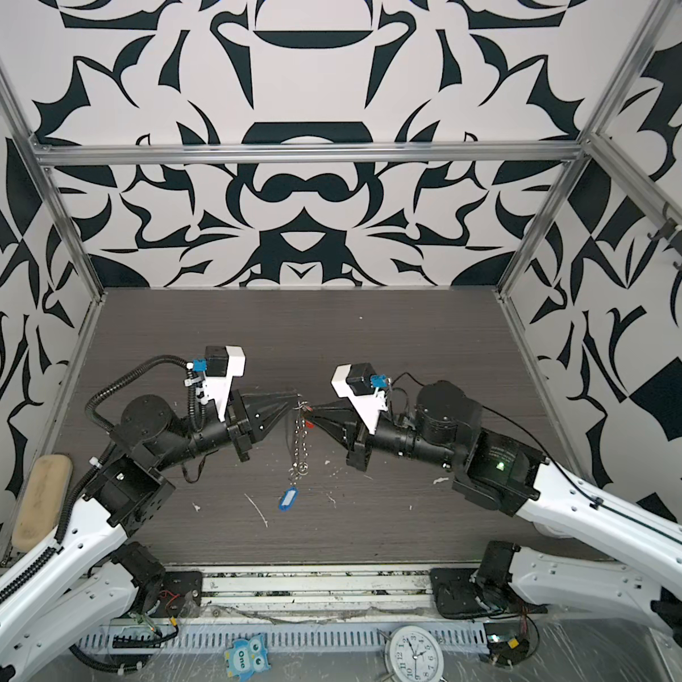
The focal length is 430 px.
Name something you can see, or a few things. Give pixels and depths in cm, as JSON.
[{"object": "white analog clock", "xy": [413, 653], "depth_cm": 66.7}, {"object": "white slotted cable duct", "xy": [181, 639], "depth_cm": 71.2}, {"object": "green circuit board", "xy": [508, 641], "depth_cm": 71.2}, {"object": "blue owl toy", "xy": [245, 658], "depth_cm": 67.6}, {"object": "black corrugated cable hose", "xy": [112, 386], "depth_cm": 42.8}]
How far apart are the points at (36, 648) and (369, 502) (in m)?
0.583
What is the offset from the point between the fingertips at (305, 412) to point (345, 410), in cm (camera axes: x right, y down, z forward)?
5.1, -1.2, -4.6
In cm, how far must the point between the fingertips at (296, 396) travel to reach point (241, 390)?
7.6
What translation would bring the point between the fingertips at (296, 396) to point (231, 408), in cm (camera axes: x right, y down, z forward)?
-8.4, 0.9, -4.5
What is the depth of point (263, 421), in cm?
59.4
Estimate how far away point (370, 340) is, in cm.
113.0
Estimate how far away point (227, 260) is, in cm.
120.6
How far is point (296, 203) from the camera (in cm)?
107.0
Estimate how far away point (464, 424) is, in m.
0.470
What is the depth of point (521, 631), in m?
0.720
